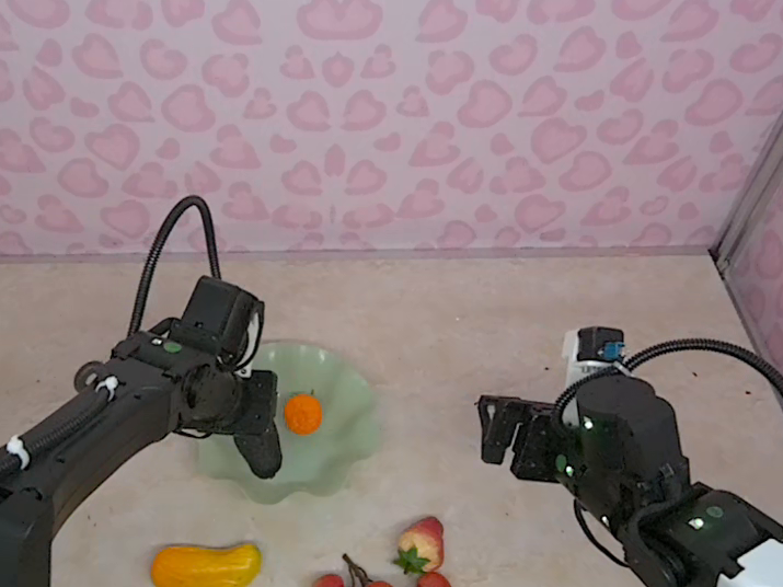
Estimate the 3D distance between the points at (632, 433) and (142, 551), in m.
0.560
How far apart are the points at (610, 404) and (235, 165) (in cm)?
68.6
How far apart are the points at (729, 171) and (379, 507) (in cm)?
70.1
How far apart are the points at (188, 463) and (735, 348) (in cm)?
61.2
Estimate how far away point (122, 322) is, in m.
1.158
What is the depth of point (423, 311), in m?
1.167
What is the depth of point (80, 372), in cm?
65.9
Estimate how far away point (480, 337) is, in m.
1.147
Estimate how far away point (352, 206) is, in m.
1.207
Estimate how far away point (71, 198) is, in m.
1.188
